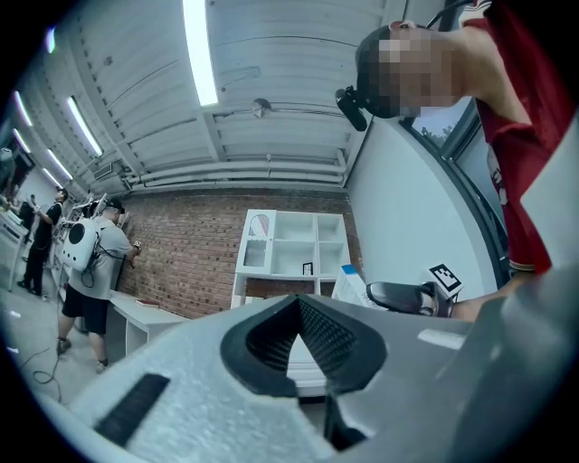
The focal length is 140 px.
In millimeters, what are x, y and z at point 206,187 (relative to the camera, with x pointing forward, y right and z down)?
(1997, -1421, -705)

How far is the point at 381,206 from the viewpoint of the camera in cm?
126.4

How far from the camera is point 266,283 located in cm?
138.3

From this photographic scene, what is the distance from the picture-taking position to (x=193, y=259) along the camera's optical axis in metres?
1.448

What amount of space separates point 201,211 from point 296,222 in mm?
1411

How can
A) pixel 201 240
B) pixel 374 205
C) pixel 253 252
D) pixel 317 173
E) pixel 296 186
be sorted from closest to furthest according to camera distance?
pixel 253 252
pixel 374 205
pixel 201 240
pixel 317 173
pixel 296 186

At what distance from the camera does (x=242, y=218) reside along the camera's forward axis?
1747mm

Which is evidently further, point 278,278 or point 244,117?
point 244,117

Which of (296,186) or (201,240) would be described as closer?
(201,240)

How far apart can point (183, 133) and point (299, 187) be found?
6.513ft

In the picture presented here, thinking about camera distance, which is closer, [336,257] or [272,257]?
[272,257]

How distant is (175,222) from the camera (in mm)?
1670

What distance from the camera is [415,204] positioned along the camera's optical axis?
0.827 m

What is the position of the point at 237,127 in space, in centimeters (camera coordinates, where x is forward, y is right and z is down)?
(149.0, -73.0, -137.2)

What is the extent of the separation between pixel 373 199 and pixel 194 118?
2513mm

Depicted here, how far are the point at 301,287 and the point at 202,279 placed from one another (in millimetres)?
1131

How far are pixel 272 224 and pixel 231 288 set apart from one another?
82.3cm

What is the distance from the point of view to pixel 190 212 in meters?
1.763

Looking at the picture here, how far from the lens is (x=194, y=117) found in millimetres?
1278

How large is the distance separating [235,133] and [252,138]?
25.2 centimetres

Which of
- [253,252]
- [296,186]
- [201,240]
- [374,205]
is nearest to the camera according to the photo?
[253,252]

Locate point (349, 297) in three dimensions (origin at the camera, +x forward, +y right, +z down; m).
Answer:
(0.182, 0.085, 0.101)

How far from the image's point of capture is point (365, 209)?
155.8cm
